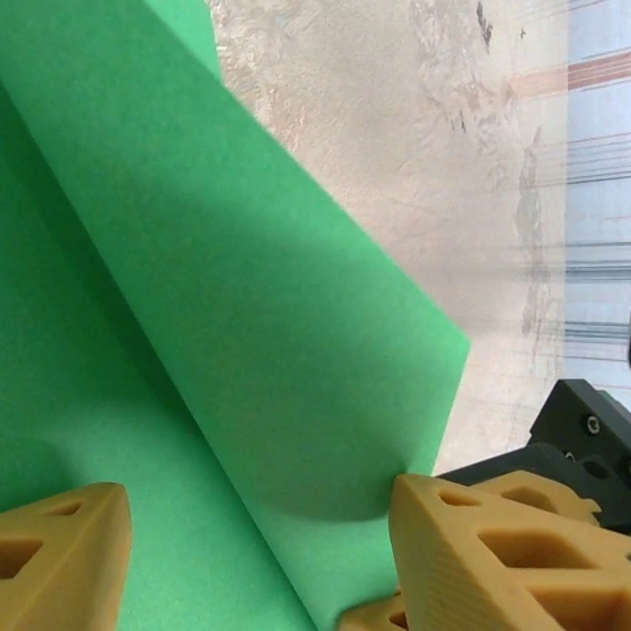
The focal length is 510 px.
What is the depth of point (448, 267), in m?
0.257
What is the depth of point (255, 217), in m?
0.070
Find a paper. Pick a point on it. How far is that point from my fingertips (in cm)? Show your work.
Where the fingertips would meet: pixel (255, 499), depth ≈ 9.4 cm
Paper: pixel (313, 364), depth ≈ 8.0 cm
Ahead = object depth - fingertip depth = 8.0 - 9.4 = -1.4 cm
Right of the fingertips ≈ 0.9 cm
Down from the fingertips ≈ -2.6 cm
Total distance = sqrt(ahead^2 + right^2 + down^2) = sqrt((-1.4)^2 + 0.9^2 + (-2.6)^2) = 3.1 cm
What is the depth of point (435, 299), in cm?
24.3
